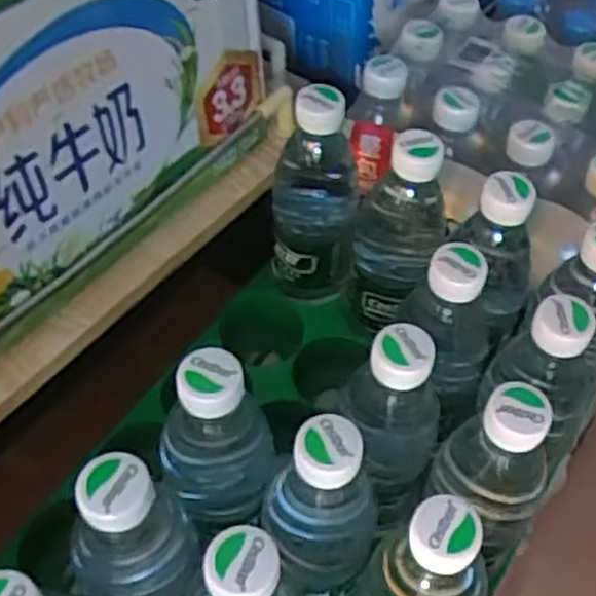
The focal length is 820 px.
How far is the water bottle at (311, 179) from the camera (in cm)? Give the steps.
Edge pixels: (315, 84), (315, 298)
True span ≈ 15.8 cm
Apparent span = 298 − 84 = 214 px
Distance from the camera = focal length × true span / apparent span = 820 × 15.8 / 214 = 60.5 cm
